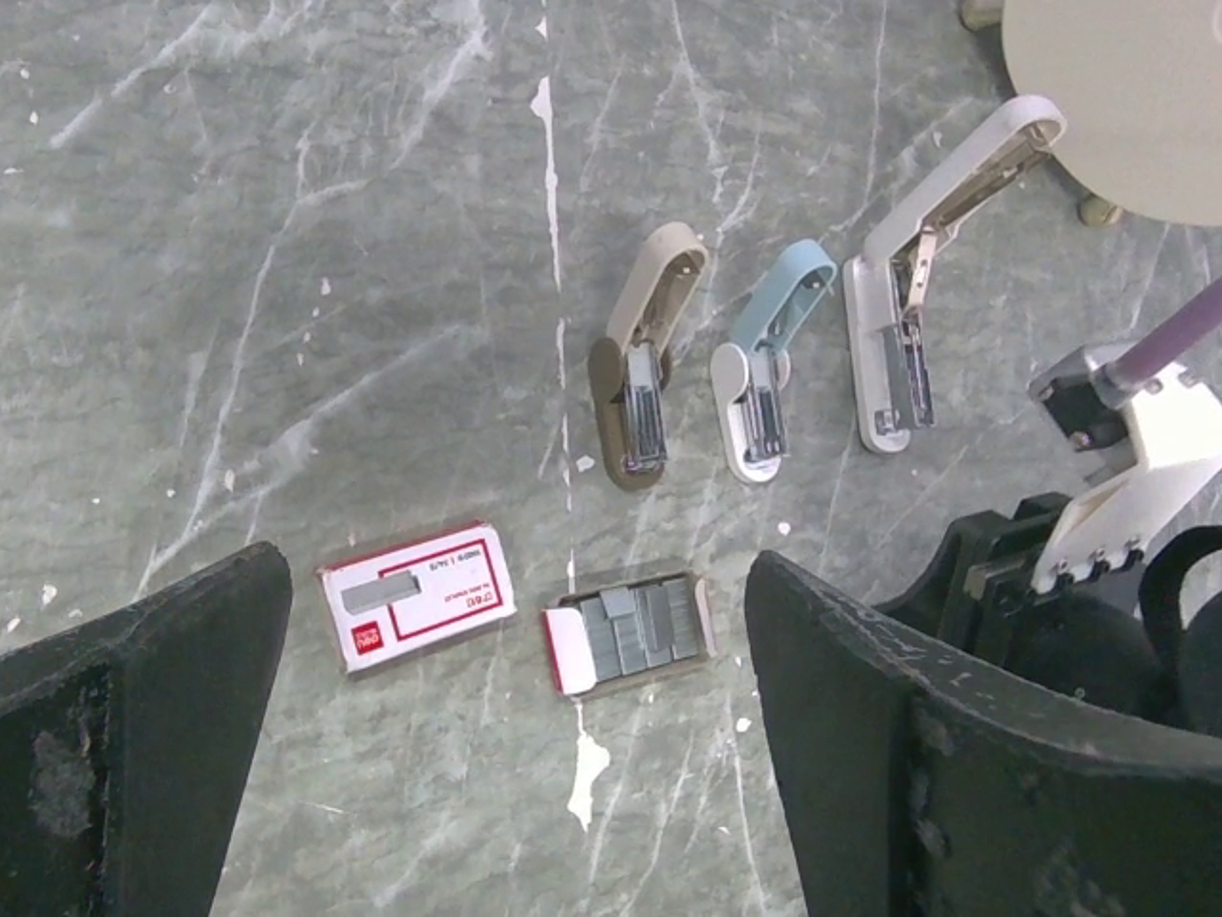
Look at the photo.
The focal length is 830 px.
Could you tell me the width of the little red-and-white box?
approximately 1.5 inches

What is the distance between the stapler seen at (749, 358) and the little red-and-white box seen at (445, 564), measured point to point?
approximately 6.6 inches

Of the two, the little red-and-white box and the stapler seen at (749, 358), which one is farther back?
the stapler

